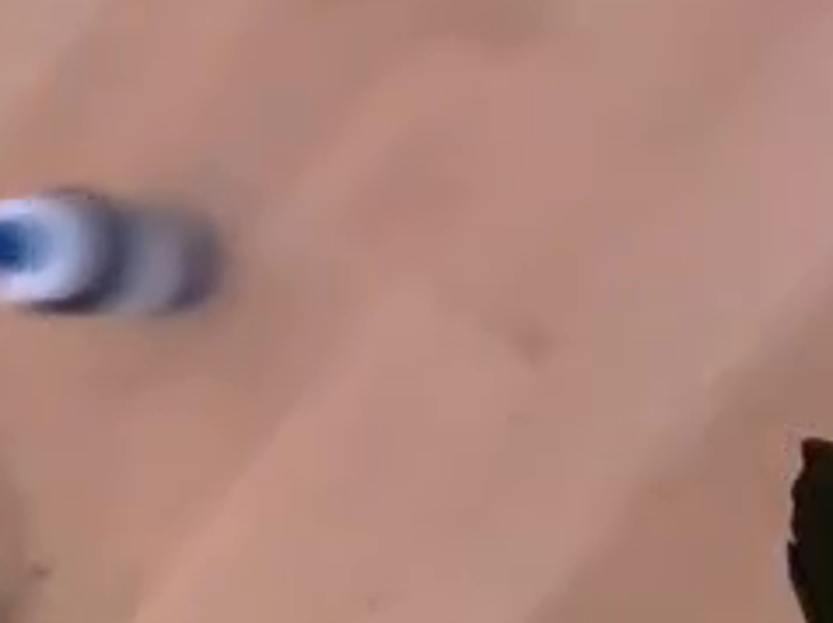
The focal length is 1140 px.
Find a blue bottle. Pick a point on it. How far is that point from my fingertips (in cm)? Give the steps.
Where the fingertips would meet: at (370, 478), depth ≈ 11.0 cm
Blue bottle: at (82, 253), depth ≈ 31.1 cm
Ahead = object depth - fingertip depth = 31.1 - 11.0 = 20.1 cm
Right of the fingertips ≈ -6.0 cm
Down from the fingertips ≈ -2.6 cm
Straight-line distance = sqrt(ahead^2 + right^2 + down^2) = sqrt(20.1^2 + (-6.0)^2 + (-2.6)^2) = 21.1 cm
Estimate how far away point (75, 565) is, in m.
0.380
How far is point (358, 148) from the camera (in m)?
0.355
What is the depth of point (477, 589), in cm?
33.8
